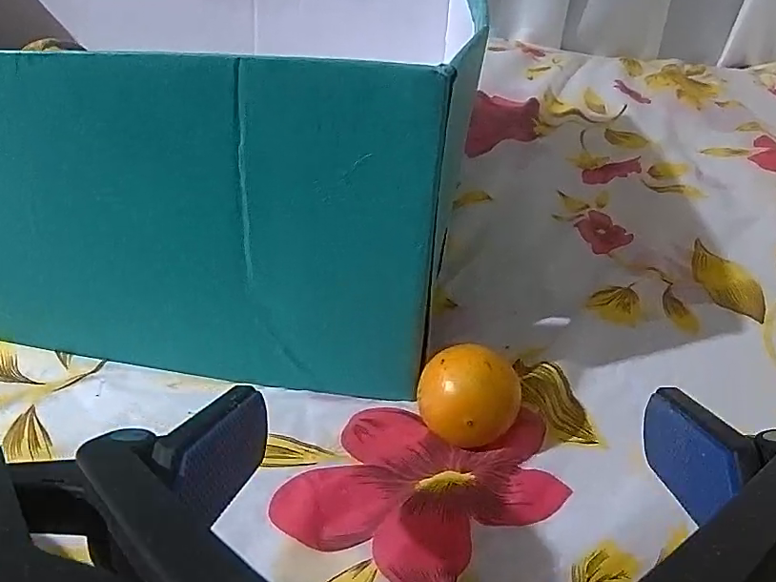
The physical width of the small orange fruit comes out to 0.03 m.
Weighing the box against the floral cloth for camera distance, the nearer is the box.
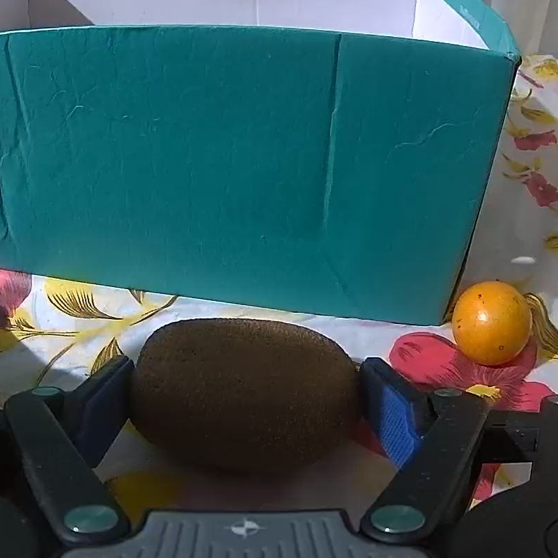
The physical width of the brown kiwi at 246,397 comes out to 0.04 m.
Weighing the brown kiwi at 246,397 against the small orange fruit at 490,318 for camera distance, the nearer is the brown kiwi.
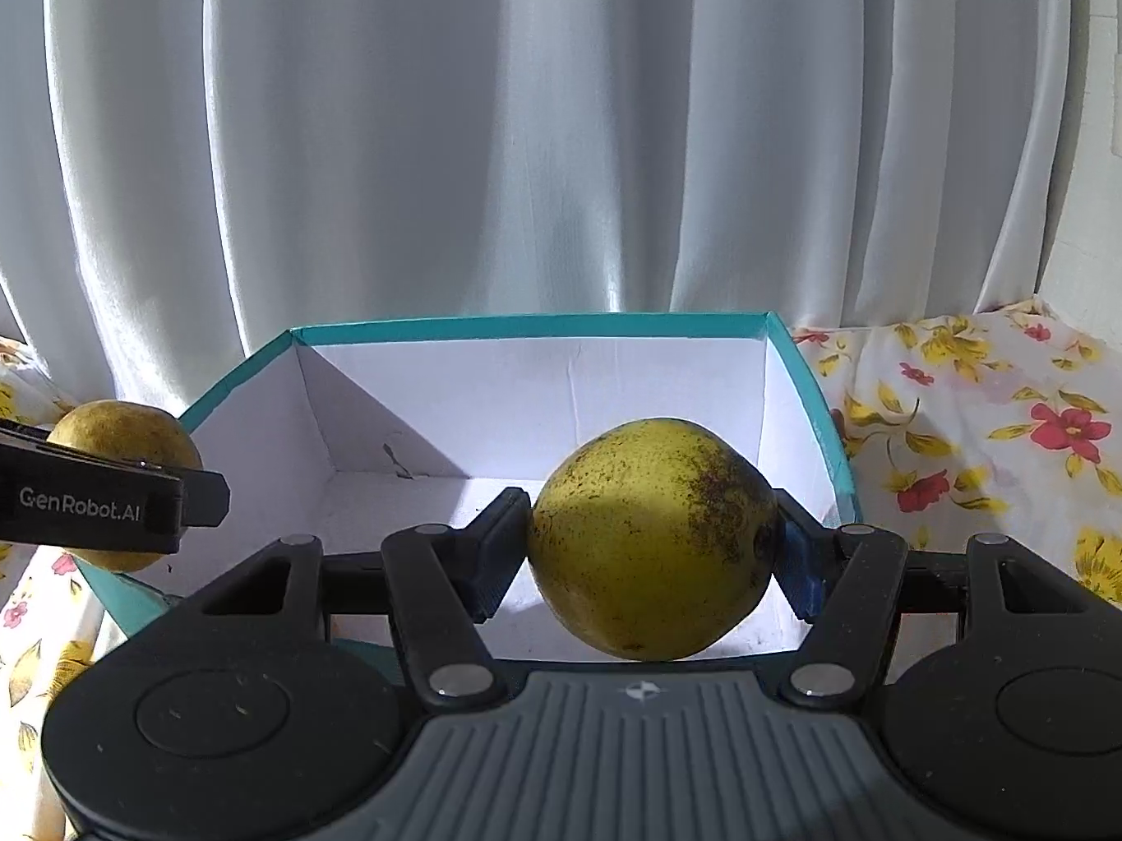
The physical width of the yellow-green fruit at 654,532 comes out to 0.05 m.
